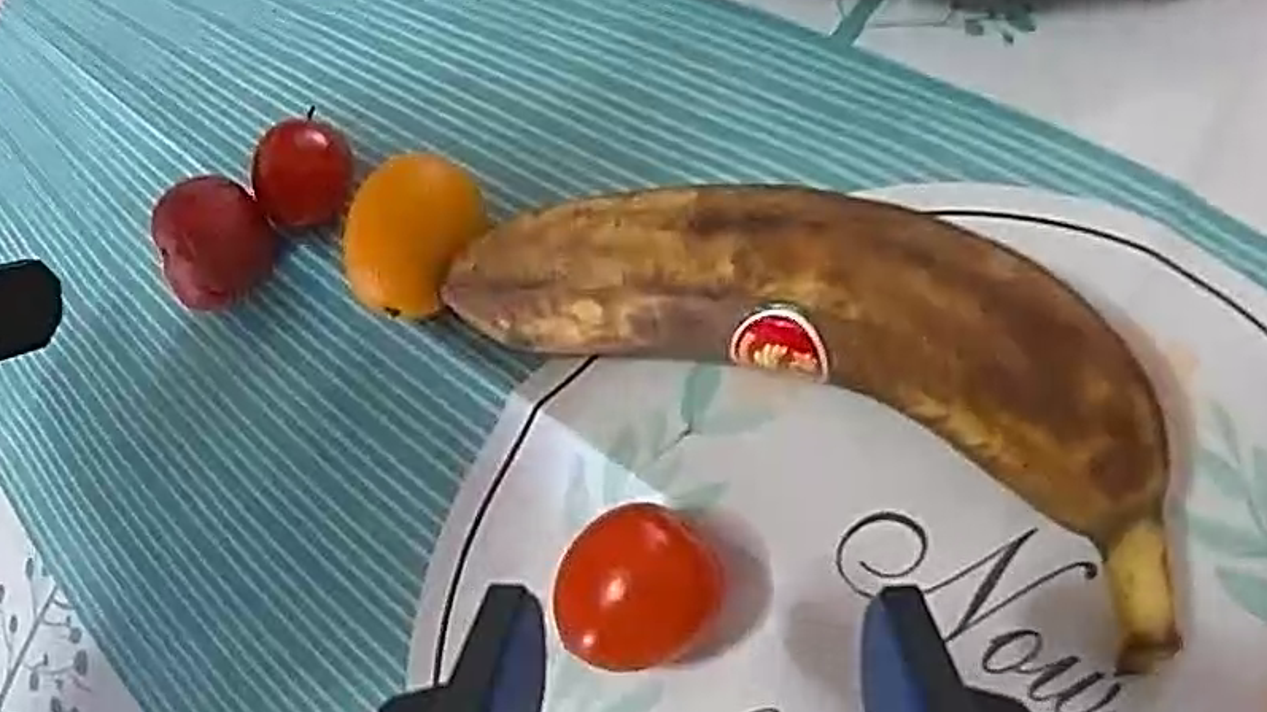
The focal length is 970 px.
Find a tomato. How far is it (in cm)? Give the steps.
Location: (639, 585)
Endpoints: (552, 586), (730, 586)
Size in the image = 730 - 552 = 178 px
Physical size ≈ 3.1 cm
Distance = focal length × physical size / size in the image = 970 × 3.1 / 178 = 16.9 cm
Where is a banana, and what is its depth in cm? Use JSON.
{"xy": [827, 331], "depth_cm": 16.2}
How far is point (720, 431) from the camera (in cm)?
19.0
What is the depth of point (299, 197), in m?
0.223
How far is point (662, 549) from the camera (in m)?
0.162
